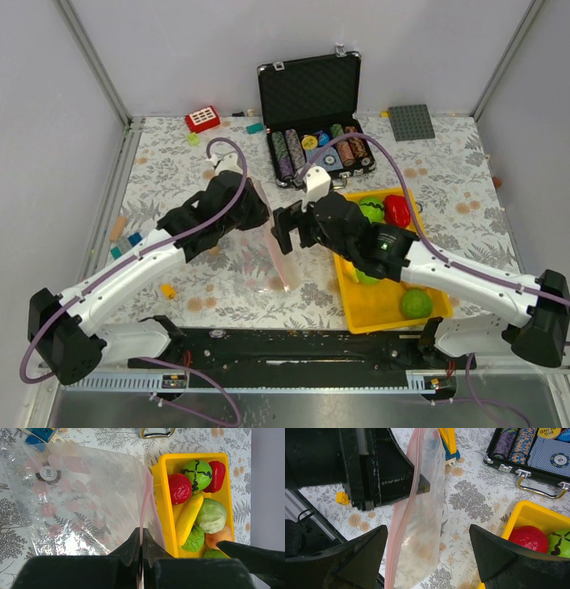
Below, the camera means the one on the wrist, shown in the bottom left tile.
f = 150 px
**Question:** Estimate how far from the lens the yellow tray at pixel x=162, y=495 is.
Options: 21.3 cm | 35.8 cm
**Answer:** 35.8 cm

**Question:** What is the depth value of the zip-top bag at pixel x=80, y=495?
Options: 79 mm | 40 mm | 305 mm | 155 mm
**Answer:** 305 mm

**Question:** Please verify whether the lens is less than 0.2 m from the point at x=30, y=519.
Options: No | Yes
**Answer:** No

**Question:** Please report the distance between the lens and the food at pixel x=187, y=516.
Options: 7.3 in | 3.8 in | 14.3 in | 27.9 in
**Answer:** 14.3 in

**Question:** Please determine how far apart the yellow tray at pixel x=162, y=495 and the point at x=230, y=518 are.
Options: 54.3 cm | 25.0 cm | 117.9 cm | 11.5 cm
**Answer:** 25.0 cm

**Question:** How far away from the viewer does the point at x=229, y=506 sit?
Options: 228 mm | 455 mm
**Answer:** 455 mm

